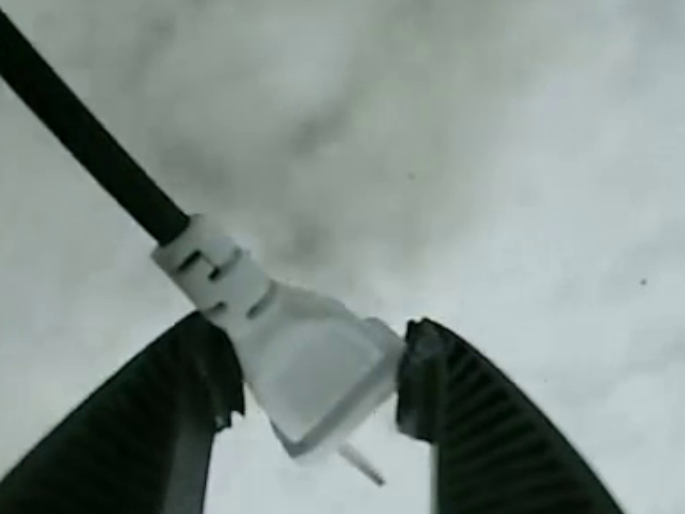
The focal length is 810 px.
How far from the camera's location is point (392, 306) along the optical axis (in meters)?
0.146

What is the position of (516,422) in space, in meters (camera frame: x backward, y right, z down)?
(-0.106, 0.022, 0.021)

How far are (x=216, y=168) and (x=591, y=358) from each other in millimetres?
77

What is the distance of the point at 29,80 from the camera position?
116 millimetres

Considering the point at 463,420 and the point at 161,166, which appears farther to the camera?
the point at 161,166

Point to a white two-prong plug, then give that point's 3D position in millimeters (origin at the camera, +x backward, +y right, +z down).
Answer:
(303, 379), at (-120, -6, 18)

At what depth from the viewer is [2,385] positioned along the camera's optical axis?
0.492 ft

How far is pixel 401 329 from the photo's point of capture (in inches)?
5.83

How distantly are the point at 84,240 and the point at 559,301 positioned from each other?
0.084 meters

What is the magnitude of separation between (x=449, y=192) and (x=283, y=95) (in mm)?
32

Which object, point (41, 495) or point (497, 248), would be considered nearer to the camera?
point (41, 495)

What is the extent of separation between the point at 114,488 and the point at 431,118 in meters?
0.074

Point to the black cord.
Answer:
(16,47)

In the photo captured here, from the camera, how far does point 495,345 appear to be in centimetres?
15.0

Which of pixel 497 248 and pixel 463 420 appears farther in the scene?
pixel 497 248

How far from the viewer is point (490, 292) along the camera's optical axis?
14.5cm

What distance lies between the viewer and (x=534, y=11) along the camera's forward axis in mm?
124

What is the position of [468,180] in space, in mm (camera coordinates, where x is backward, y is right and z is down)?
(-136, 21, -13)

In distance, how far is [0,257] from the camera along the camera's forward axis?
13.8cm
